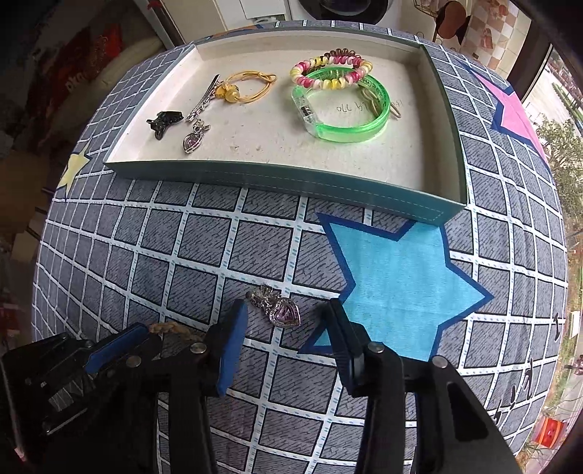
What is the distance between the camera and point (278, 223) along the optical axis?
0.144 m

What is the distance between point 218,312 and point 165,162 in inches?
4.26

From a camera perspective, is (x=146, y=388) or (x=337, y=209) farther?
(x=337, y=209)

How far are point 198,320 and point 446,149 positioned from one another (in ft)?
0.689

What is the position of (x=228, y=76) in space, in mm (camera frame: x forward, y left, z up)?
(192, 64, 195)

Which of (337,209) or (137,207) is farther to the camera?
(137,207)

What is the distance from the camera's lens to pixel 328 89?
0.161 m

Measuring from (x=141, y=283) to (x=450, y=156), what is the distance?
247 millimetres

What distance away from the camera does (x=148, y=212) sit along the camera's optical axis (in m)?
0.167

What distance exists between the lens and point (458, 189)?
10.0 centimetres

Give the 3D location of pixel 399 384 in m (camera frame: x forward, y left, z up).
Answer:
(0.055, -0.036, -0.043)

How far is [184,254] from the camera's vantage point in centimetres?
15.1

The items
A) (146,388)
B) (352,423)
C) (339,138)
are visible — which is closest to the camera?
(146,388)

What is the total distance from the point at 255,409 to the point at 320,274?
99 mm

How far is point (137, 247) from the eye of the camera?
0.160 m

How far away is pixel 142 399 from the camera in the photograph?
0.052 metres

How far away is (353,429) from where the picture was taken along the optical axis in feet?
0.344

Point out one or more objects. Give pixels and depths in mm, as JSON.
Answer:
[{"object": "blue star", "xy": [405, 288], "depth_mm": 122}, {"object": "purple heart stone", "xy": [281, 308], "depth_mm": 128}]
